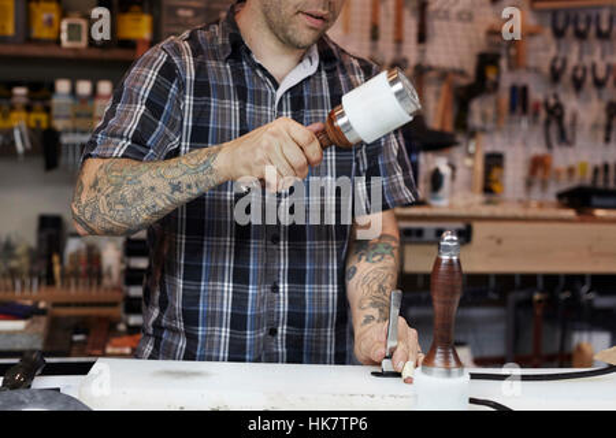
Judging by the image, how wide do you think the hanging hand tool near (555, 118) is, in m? About 0.062 meters.
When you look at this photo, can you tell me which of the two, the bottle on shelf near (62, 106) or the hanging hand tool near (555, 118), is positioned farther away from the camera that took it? The hanging hand tool.
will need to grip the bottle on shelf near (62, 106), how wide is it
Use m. About 0.057 meters.
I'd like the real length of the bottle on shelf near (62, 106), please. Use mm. About 144 millimeters.
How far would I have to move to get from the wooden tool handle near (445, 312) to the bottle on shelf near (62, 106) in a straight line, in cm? About 210.7 centimeters.
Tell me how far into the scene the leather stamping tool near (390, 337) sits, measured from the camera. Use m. About 1.568 meters.
